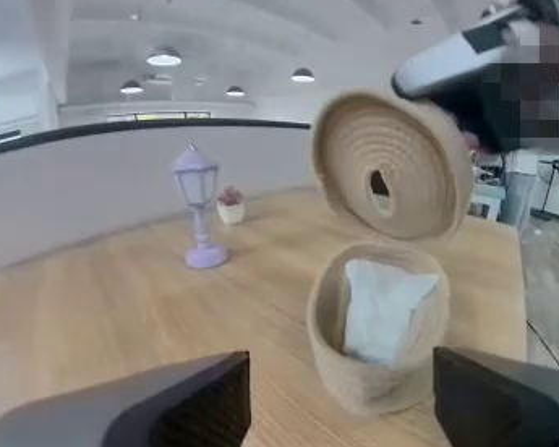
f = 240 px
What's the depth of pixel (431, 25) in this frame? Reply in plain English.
The distance between the camera and pixel (431, 25) comes out to 3815 millimeters.
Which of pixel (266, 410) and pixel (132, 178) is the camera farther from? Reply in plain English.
Of the two, pixel (266, 410) and pixel (132, 178), the farther is pixel (132, 178).
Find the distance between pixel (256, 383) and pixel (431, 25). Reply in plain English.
The Euclidean distance from pixel (256, 383) to pixel (431, 25) measures 6550 millimeters.
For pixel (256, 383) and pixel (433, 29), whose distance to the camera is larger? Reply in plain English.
Comparing pixel (433, 29) and pixel (256, 383), the more distant object is pixel (433, 29).
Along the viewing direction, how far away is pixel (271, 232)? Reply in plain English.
In this image, the depth of pixel (271, 232) is roughly 566 millimeters.
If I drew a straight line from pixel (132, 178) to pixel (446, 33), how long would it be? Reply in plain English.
distance from pixel (132, 178) to pixel (446, 33) is roughly 6264 millimeters
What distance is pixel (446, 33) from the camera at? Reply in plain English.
The camera sees pixel (446, 33) at a depth of 3692 millimeters.
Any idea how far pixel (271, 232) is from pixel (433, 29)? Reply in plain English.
A string stretched from pixel (271, 232) to pixel (433, 29) would measure 6221 millimeters.
